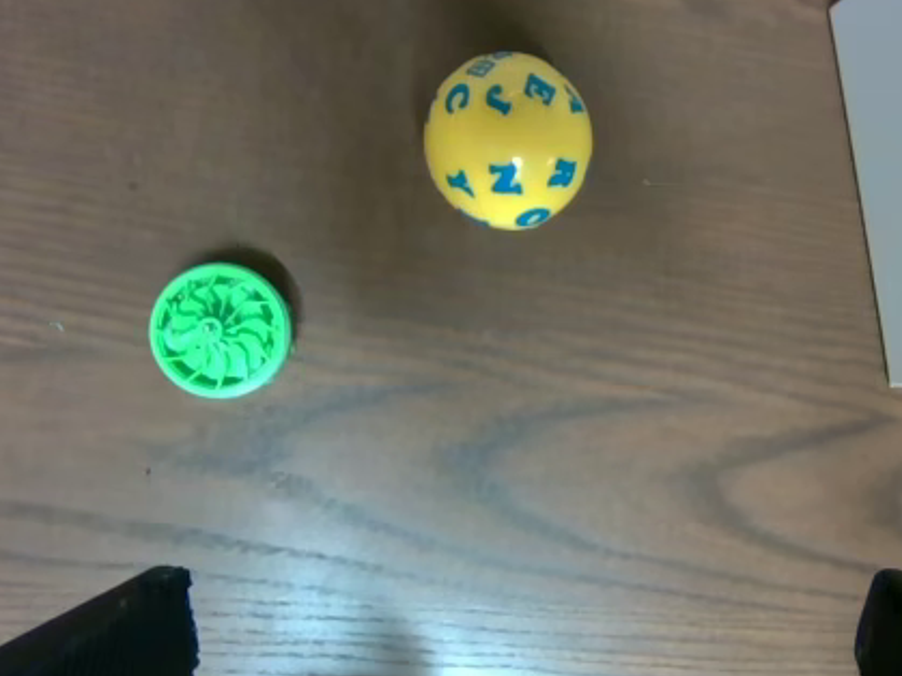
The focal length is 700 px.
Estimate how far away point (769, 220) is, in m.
0.330
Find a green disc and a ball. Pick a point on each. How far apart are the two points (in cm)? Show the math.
Green disc: pixel (222, 319), depth ~ 26.6 cm
Ball: pixel (509, 134), depth ~ 24.4 cm
Difference in the image plane ~ 12.6 cm
Depth difference = 26.6 - 24.4 = 2.2 cm
Total distance = sqrt(difference in the image plane**2 + depth difference**2) = sqrt(12.6**2 + 2.2**2) = 12.8 cm
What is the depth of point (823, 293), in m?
0.335
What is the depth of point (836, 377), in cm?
33.6
